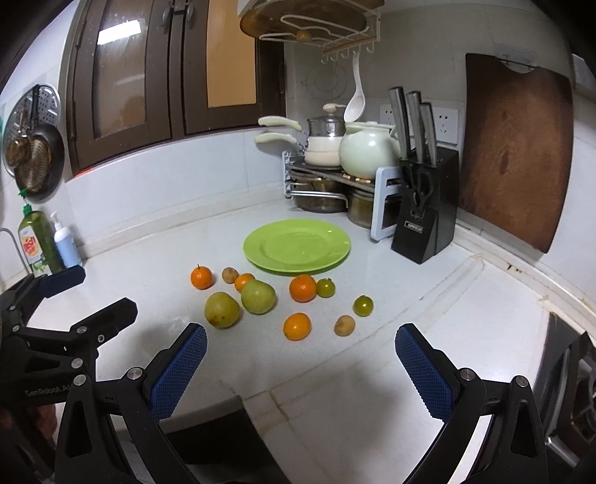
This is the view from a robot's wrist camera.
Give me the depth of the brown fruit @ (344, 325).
Roughly 27.7 cm from the viewpoint.

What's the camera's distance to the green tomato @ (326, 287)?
I'd say 34.2 cm.

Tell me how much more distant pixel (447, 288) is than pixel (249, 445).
Something like 17.2 cm.

